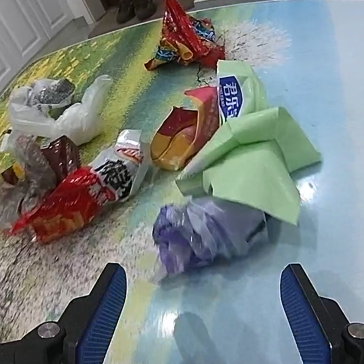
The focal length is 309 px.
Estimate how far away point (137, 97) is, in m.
0.268
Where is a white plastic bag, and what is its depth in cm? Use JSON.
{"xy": [80, 121], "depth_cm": 22.7}
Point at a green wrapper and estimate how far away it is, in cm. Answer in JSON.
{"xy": [245, 160], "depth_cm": 15.2}
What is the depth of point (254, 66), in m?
0.247
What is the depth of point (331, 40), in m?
0.245
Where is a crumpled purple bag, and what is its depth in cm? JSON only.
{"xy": [207, 234], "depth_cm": 13.5}
